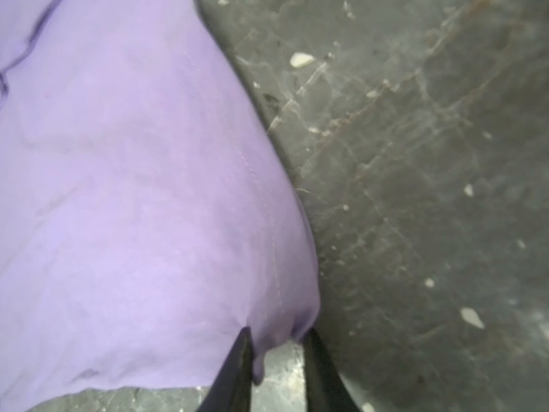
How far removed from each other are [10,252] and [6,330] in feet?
0.230

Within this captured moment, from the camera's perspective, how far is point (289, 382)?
0.331 ft

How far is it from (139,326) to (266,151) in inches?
4.61

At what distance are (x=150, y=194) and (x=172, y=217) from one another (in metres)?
0.018

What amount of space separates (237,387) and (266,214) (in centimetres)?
5.7

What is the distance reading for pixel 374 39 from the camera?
82 mm

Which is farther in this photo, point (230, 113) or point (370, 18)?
point (230, 113)

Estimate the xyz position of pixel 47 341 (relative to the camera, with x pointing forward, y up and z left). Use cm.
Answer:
(18.0, -9.7, 17.4)

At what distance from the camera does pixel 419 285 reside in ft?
0.258

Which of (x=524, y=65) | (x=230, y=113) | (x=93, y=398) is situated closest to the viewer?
(x=524, y=65)

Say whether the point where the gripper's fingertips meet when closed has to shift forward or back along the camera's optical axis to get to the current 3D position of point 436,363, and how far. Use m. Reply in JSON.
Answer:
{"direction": "back", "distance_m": 0.017}

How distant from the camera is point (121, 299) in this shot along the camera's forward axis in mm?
137

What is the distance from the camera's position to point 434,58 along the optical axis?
7.5 cm

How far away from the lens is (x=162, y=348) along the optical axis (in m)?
0.128

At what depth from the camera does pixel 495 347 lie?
0.232 ft

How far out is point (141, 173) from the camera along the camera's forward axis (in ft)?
0.410

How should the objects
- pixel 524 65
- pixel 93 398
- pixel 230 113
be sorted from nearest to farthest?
pixel 524 65
pixel 230 113
pixel 93 398

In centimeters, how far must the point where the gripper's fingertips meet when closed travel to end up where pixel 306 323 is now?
1.3

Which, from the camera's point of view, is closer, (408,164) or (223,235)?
(408,164)

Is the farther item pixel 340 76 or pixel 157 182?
pixel 157 182

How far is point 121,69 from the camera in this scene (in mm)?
130

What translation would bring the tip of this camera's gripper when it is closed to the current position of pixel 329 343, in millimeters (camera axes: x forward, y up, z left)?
(-2, -2, -21)

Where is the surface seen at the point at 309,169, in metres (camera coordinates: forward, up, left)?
(0.094, 0.014, -0.014)

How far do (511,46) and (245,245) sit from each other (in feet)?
0.362

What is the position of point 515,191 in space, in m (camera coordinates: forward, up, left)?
(0.068, 0.004, -0.072)

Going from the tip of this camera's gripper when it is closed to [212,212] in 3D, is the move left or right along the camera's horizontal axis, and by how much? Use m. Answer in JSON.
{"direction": "left", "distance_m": 0.030}

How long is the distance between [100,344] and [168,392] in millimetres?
57
